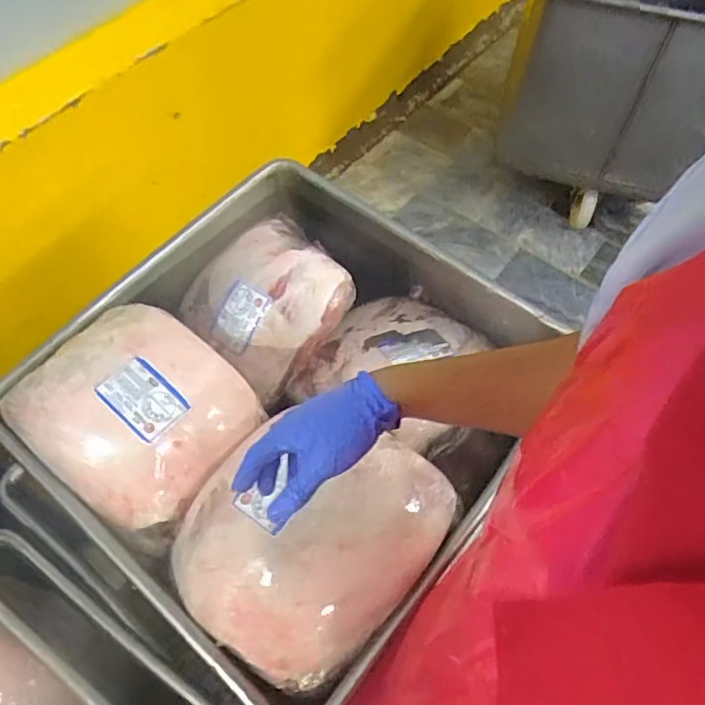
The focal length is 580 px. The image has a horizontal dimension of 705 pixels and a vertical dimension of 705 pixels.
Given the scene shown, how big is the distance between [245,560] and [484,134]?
1718 millimetres

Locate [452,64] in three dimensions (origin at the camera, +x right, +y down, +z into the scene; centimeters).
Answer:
(35.1, -100.8, 203.6)

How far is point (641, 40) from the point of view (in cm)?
125.1

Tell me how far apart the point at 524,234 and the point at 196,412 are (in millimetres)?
1297

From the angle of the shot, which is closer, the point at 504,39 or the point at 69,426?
the point at 69,426

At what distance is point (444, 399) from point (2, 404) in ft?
2.15

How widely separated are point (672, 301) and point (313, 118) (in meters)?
1.87

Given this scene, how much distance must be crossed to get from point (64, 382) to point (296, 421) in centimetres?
44.4

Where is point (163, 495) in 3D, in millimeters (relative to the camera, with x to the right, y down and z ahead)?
(-247, 187, 756)

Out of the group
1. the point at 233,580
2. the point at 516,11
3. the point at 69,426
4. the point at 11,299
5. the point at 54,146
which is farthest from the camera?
the point at 516,11

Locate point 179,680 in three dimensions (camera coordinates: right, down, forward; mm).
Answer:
(-207, 392, 686)

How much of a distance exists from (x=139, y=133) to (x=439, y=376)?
3.687 feet

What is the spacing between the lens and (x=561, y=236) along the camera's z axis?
5.716ft

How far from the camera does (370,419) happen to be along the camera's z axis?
435mm

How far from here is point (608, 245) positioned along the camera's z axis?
1.71 metres

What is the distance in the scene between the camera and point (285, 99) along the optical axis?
174.2cm

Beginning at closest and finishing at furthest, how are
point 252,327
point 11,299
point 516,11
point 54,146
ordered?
point 252,327, point 54,146, point 11,299, point 516,11

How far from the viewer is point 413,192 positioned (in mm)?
1895

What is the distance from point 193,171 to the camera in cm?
160.3

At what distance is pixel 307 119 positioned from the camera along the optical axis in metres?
1.90

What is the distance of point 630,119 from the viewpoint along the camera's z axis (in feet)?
4.71

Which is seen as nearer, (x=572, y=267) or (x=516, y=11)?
(x=572, y=267)

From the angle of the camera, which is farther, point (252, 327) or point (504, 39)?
point (504, 39)
